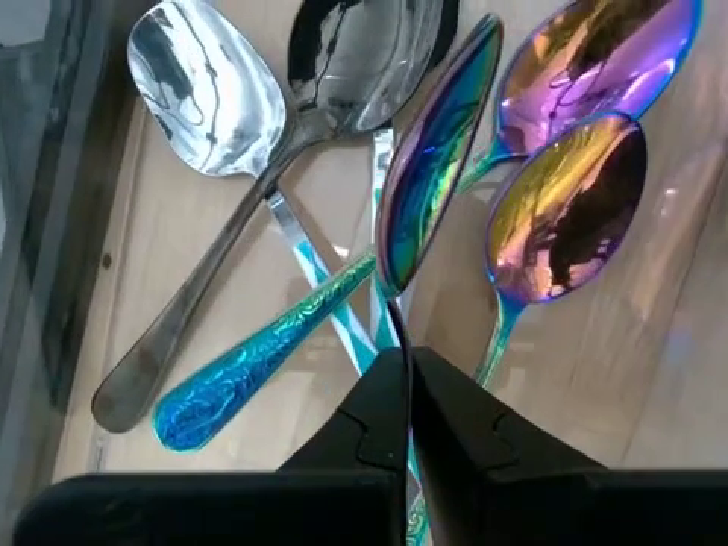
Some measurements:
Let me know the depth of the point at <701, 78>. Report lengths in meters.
0.130
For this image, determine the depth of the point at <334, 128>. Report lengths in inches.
5.1
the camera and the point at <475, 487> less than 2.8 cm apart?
No.
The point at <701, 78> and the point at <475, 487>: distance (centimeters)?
12.9
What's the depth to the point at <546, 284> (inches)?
4.7
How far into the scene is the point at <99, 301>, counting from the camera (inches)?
6.1
